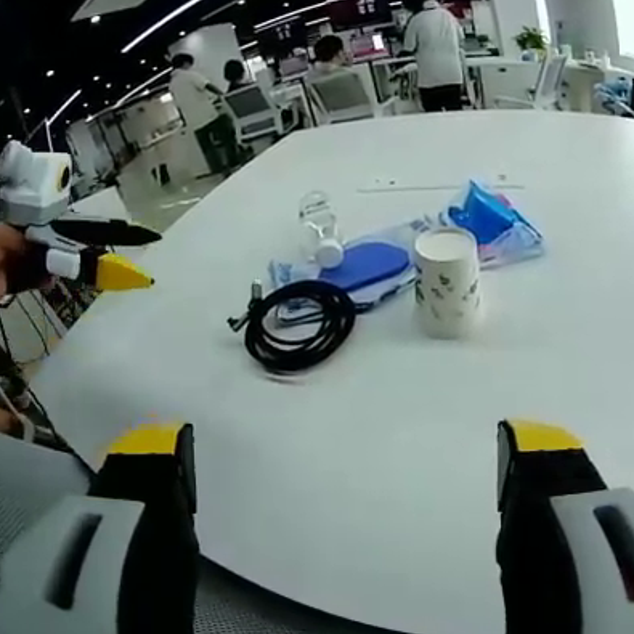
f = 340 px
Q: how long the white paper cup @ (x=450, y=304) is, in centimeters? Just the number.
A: 9.6
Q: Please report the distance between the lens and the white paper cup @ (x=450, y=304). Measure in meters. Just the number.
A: 0.276
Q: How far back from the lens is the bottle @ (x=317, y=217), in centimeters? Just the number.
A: 43.3
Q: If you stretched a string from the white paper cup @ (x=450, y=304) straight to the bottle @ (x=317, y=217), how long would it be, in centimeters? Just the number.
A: 22.4
